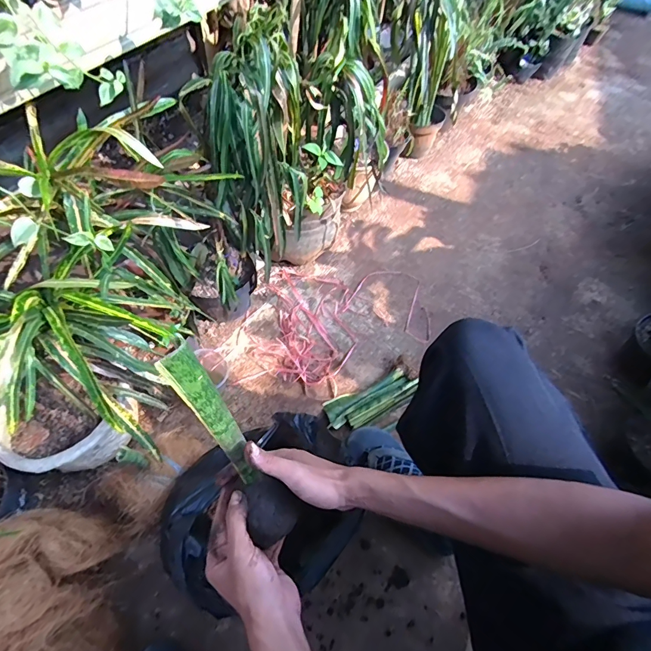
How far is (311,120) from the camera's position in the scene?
77.9 centimetres

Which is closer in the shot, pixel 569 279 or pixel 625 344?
pixel 625 344

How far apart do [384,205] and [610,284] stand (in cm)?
64.7

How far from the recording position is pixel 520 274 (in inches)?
42.65

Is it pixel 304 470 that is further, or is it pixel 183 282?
pixel 183 282

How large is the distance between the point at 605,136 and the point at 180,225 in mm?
1558

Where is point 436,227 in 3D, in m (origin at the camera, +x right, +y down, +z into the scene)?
(0.319, -0.283, 1.155)

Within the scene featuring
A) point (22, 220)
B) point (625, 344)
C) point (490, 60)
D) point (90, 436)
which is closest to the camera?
point (22, 220)

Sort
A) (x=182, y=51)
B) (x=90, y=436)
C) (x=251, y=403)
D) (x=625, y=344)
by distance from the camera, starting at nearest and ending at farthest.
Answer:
1. (x=90, y=436)
2. (x=251, y=403)
3. (x=625, y=344)
4. (x=182, y=51)

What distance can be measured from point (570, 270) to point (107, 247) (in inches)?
43.93

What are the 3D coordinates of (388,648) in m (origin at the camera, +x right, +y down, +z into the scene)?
(0.100, 0.510, 0.630)

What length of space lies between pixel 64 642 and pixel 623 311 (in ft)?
4.226

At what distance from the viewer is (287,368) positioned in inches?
34.73

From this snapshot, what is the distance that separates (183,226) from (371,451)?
1.670ft

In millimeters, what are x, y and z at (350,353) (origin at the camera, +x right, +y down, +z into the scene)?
(58, 64, 923)

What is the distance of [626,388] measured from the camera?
2.579ft

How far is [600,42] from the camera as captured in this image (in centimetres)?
189.0

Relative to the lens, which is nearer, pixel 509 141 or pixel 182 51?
pixel 182 51

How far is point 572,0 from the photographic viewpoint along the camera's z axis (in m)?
1.437

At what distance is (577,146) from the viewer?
1370 millimetres

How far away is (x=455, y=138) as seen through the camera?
55.17 inches

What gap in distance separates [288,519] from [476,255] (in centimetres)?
91.8

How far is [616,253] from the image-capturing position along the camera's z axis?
1137 mm
